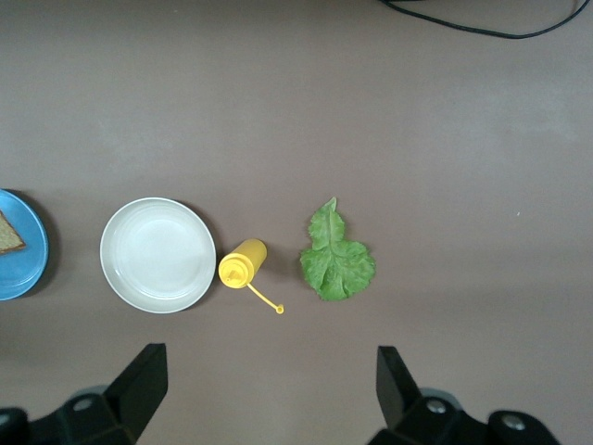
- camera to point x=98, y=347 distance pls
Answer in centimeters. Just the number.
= 65.2
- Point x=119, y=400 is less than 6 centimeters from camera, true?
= no
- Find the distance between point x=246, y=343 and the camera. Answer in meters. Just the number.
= 0.637
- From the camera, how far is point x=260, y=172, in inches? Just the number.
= 23.5
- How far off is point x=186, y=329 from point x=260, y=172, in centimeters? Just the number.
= 30.9
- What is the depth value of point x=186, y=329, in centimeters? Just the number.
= 63.9
